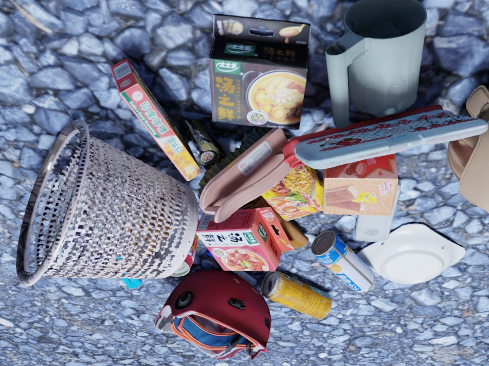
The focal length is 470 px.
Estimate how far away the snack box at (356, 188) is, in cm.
64.8
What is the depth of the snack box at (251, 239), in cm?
77.7
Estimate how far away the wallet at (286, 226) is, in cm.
82.2
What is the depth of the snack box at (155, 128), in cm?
60.7
